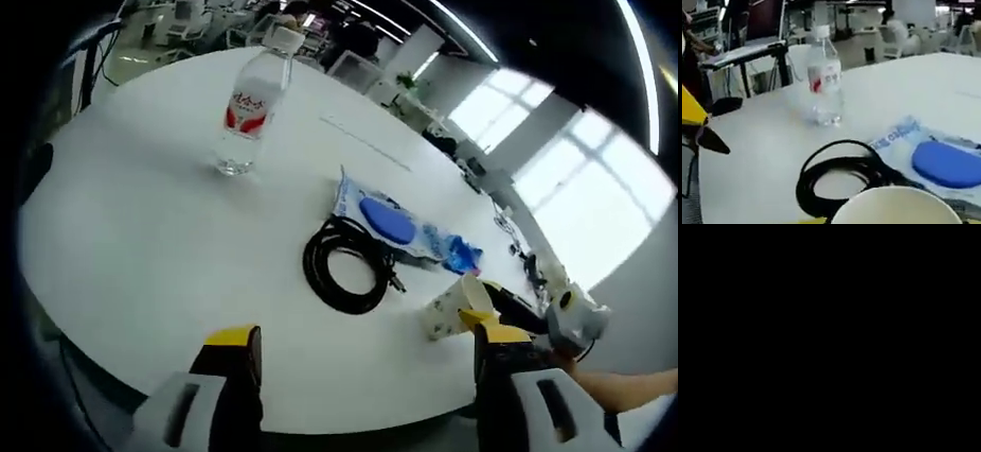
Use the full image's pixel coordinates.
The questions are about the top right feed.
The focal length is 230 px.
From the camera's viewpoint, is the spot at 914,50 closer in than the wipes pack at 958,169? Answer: nope
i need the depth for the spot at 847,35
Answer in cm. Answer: approx. 572.3 centimeters
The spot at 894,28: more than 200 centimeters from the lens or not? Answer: yep
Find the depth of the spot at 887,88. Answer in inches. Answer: approx. 23.4 inches
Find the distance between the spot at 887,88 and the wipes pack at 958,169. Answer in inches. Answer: approx. 15.6 inches
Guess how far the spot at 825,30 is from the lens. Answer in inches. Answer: approx. 14.7 inches
